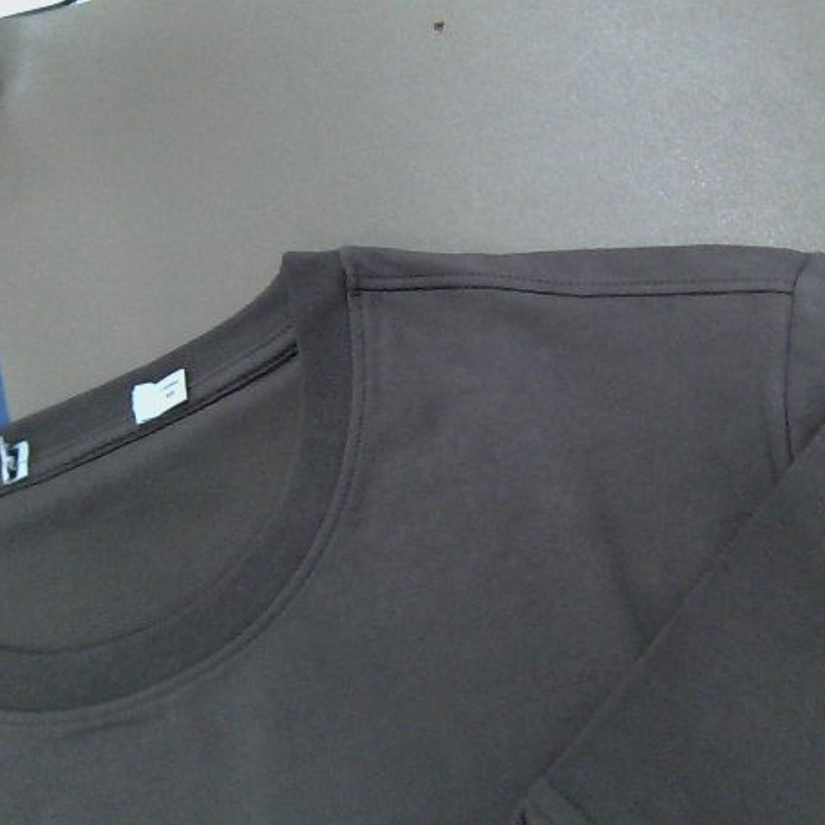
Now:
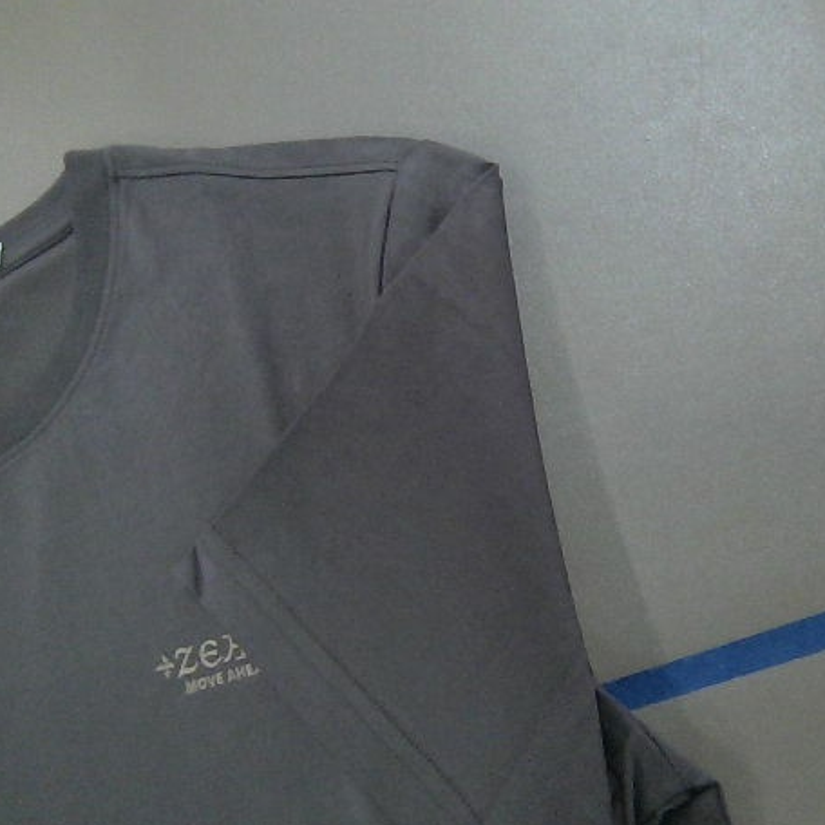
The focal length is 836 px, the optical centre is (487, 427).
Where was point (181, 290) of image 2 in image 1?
[465, 440]
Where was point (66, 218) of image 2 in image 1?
[283, 338]
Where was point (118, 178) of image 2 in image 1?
[361, 289]
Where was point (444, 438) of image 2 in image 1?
out of view
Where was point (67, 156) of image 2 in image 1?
[284, 258]
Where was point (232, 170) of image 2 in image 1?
[529, 284]
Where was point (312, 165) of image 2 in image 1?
[647, 280]
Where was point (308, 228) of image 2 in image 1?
[651, 363]
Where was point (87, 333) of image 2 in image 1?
[324, 495]
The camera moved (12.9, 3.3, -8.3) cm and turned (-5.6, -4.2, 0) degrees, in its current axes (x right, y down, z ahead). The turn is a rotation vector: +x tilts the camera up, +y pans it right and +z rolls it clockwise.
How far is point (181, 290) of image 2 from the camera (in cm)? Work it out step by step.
In image 1: (465, 440)
Lens distortion: small
Corrected for the turn = (465, 440) rotated by (5.6, 4.2, 0) degrees = (526, 358)
Shift in x = 526 − 181 = 345 px
Pixels from centre = 526 − 487 = 39 px
Depth = (focal length × move right − pixels from centre × move ahead) / shift = (836 × 12.9 − 39 × (-8.3)) / 345 = (10784.4 − (-323.7)) / 345 = 11108.1 / 345 = 32.2 cm
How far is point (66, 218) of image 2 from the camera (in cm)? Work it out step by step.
In image 1: (283, 338)
Lens distortion: small
Corrected for the turn = (283, 338) rotated by (5.6, 4.2, 0) degrees = (344, 256)
Shift in x = 344 − 66 = 278 px
Pixels from centre = 344 − 487 = -143 px
Depth = (focal length × move right − pixels from centre × move ahead) / shift = (836 × 12.9 − (-143) × (-8.3)) / 278 = (10784.4 − 1186.9) / 278 = 9597.5 / 278 = 34.5 cm
